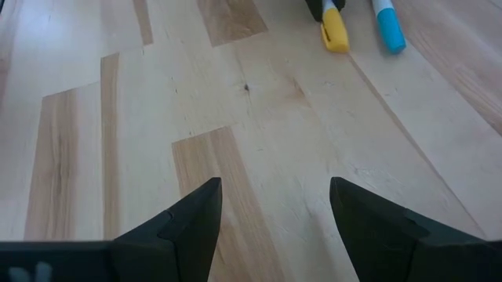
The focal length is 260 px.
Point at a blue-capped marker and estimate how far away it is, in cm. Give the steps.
Position in the image: (393, 36)
Endpoints: (380, 28), (398, 22)
Size in pixels = √((398 - 380)² + (28 - 22)²) = 19 px
Actual size ≈ 1.2 cm
Distance = focal length · actual size / size in pixels = 260 · 1.2 / 19 = 16.4 cm
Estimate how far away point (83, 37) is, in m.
0.218
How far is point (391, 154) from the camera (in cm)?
14.1
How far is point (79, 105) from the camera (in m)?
0.180
